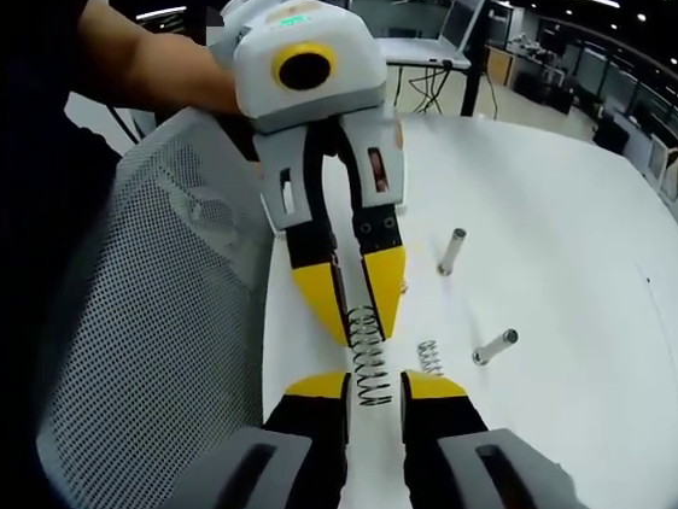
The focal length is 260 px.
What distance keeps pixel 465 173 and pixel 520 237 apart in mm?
137

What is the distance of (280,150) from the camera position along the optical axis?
0.428 feet

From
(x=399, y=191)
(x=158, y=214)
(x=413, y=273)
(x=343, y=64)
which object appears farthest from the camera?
(x=413, y=273)

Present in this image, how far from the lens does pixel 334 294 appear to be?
128mm

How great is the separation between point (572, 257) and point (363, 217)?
12.36 inches

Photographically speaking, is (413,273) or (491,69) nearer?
(413,273)

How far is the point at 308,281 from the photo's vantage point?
0.130m

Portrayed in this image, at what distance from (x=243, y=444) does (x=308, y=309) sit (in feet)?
0.596

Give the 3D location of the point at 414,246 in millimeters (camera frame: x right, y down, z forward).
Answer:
(80, -9, 266)

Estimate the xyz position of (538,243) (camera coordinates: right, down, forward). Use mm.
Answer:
(252, -17, 254)

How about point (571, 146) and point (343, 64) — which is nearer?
point (343, 64)

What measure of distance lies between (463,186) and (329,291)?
292 millimetres

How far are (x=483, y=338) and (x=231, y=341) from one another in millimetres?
238

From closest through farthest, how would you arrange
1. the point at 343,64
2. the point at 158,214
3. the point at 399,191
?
the point at 343,64, the point at 399,191, the point at 158,214

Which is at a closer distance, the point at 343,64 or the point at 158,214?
the point at 343,64

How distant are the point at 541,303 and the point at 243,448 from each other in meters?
0.285

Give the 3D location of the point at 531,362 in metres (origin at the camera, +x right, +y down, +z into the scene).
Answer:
(0.175, 0.100, 0.171)

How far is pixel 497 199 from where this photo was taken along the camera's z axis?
1.004 feet

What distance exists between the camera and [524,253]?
0.808 feet

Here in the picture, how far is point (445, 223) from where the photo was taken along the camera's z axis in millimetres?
283

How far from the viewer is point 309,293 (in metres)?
0.130

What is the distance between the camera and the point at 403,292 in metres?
0.233

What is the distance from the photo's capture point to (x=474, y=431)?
0.178 ft
